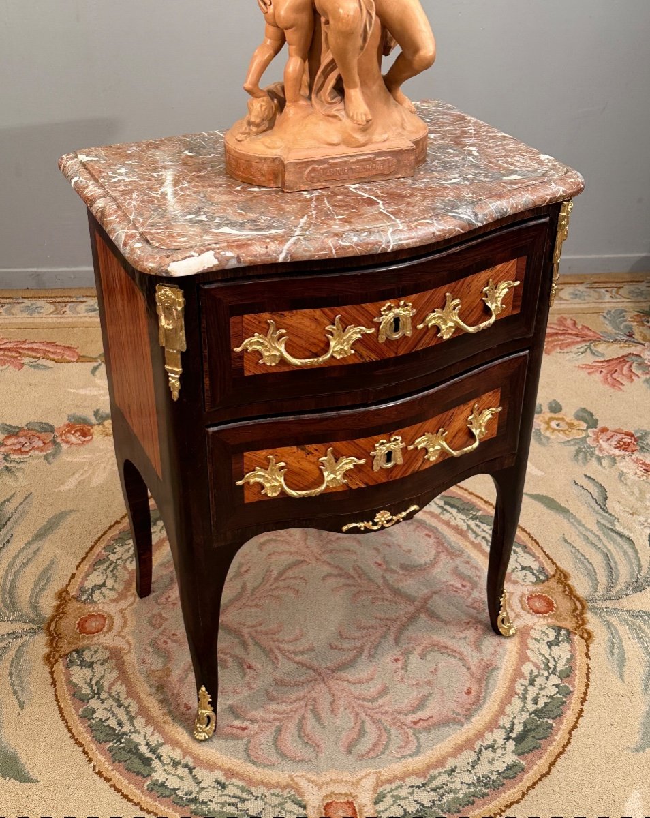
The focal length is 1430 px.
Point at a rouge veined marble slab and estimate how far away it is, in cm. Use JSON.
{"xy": [324, 223], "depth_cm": 151.3}
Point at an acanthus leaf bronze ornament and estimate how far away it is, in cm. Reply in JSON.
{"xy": [281, 339], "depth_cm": 150.9}
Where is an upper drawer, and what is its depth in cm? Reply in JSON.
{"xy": [368, 324], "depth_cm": 153.8}
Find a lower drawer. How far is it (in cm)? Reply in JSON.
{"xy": [364, 450], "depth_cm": 162.1}
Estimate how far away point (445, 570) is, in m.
2.091
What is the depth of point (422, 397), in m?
1.623
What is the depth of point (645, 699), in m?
1.863
